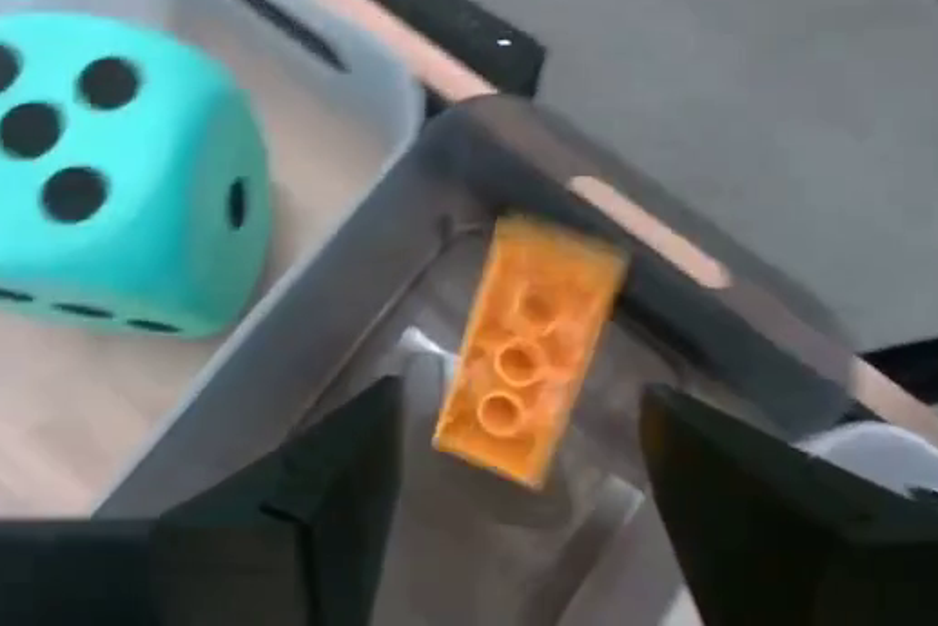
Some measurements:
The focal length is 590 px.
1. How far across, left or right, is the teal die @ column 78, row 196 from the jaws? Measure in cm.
Left: 11.1 centimetres
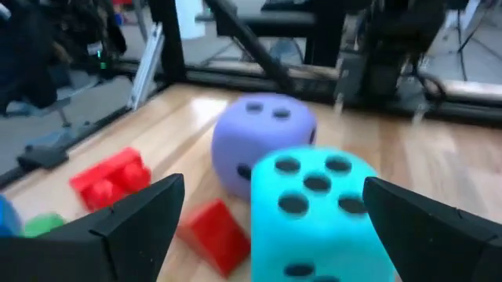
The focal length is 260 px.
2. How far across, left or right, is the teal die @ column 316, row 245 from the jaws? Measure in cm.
Right: 2.2 centimetres
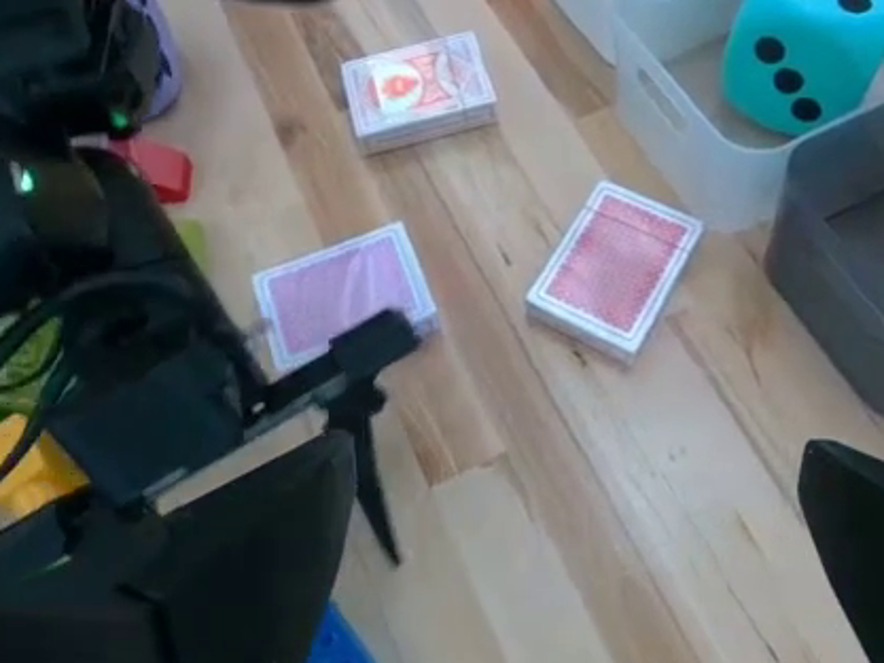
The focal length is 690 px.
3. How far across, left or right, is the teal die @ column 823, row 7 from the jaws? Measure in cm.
Right: 14.9 centimetres
